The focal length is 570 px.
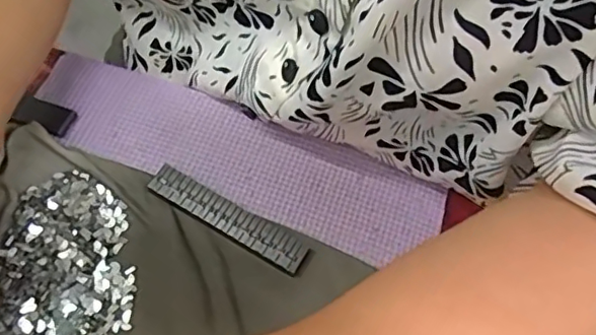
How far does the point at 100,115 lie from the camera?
36.4 cm

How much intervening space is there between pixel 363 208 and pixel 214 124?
0.361 ft

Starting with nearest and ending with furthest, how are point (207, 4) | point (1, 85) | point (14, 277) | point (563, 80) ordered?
point (563, 80) < point (1, 85) < point (14, 277) < point (207, 4)

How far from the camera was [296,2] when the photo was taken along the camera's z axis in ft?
0.867

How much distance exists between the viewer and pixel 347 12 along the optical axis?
0.784 feet

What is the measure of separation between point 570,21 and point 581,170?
5.2cm

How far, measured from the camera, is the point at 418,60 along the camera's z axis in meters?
0.230

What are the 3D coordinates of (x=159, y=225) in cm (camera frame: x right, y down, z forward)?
(-8.0, 3.4, 32.9)

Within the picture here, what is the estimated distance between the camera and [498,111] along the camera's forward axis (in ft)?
0.798

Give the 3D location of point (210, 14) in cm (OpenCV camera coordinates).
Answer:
(-5.3, -9.2, 34.3)

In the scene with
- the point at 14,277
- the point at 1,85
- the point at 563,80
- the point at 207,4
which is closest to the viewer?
the point at 563,80

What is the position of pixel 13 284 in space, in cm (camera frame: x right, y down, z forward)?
(-15.0, 6.2, 30.1)

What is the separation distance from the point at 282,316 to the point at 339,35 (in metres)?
0.155

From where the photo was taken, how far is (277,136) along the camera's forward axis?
1.202 ft

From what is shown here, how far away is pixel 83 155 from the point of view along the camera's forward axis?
1.128 feet

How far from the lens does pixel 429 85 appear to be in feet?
0.775

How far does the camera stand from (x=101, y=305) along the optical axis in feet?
1.004

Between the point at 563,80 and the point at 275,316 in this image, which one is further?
the point at 275,316

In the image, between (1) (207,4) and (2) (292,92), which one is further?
(1) (207,4)

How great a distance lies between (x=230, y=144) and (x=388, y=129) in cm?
10.5

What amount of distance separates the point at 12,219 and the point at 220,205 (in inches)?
4.55

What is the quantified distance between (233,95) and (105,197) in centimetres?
9.5
